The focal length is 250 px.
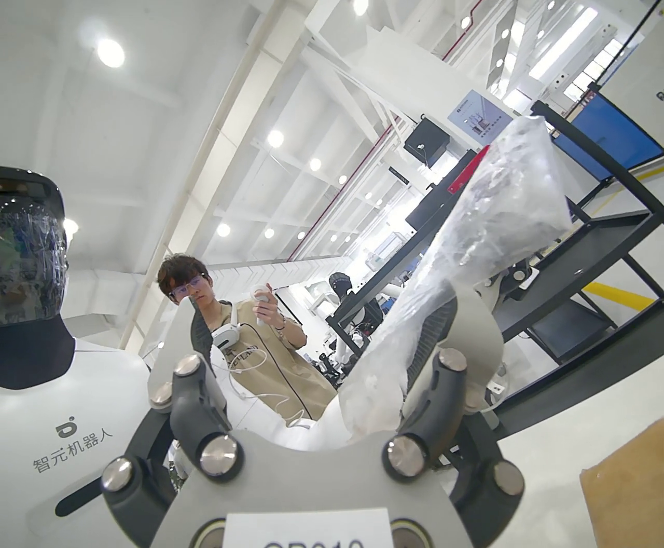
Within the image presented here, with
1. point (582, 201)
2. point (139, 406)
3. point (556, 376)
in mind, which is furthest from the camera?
point (582, 201)

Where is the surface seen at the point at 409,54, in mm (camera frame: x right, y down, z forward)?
(1199, -3140, 3348)

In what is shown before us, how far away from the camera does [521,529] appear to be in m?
0.351

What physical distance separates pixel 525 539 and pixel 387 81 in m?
4.621

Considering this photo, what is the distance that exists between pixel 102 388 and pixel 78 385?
0.028 meters

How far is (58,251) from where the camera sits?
337mm

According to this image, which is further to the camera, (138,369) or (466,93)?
(466,93)

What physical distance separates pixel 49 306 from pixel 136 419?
0.198m

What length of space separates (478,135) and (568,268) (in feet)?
10.473

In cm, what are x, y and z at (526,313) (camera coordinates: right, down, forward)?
(51.6, 9.8, 62.3)

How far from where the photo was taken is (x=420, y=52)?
3.267m

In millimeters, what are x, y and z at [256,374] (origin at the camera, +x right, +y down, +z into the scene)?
(-231, 334, 846)

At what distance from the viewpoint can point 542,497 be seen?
37.0cm

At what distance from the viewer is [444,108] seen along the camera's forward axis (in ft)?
10.541

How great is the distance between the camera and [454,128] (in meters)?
3.160

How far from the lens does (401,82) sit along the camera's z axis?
136.16 inches

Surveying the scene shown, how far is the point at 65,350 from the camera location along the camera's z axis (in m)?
0.342

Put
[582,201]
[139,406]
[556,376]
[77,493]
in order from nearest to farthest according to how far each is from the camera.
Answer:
[77,493], [139,406], [556,376], [582,201]

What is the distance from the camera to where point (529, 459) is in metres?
0.451

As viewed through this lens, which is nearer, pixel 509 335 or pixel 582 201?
pixel 509 335

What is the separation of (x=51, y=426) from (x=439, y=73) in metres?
4.520

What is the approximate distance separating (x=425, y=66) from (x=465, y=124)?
41.93 inches

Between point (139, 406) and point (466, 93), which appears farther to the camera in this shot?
point (466, 93)
